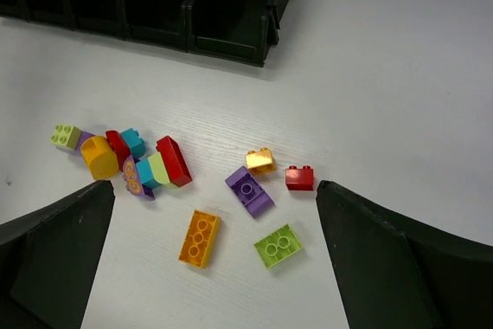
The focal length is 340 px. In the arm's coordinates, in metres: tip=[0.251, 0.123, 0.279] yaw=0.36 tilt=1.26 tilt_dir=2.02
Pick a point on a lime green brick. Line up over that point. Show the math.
Lime green brick: at (280, 244)
Spot straight below the gripper: (283, 244)
Offset right in the picture ≈ -0.004 m
Offset up in the picture ≈ 0.000 m
Picture right, in the arm's axes = (cos(yaw), sin(yaw)) = (cos(0.36), sin(0.36)) = (0.936, 0.352)
Picture up, in the arm's axes = (-sin(yaw), cos(yaw)) = (-0.352, 0.936)
Move = offset right · picture right + offset up · picture up = -0.004 · (0.936, 0.352) + 0.000 · (-0.352, 0.936) = (-0.004, -0.001) m
Goal = tip + move = (0.251, 0.123) + (-0.004, -0.001) = (0.247, 0.122) m
Length of the move = √((-0.004)² + (-0.001)²) = 0.004 m
Already lined up (within 0.02 m)? 0.004 < 0.02, so yes
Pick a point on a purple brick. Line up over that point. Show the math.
Purple brick: at (252, 195)
Spot straight below the gripper: (283, 244)
Offset right in the picture ≈ -0.035 m
Offset up in the picture ≈ 0.060 m
Picture right, in the arm's axes = (cos(yaw), sin(yaw)) = (cos(0.36), sin(0.36)) = (0.936, 0.352)
Picture up, in the arm's axes = (-sin(yaw), cos(yaw)) = (-0.352, 0.936)
Move = offset right · picture right + offset up · picture up = -0.035 · (0.936, 0.352) + 0.060 · (-0.352, 0.936) = (-0.054, 0.044) m
Goal = tip + move = (0.251, 0.123) + (-0.054, 0.044) = (0.197, 0.167) m
Length of the move = √((-0.054)² + 0.044²) = 0.070 m
Already lined up (within 0.02 m)? 0.070 ≥ 0.02, so no
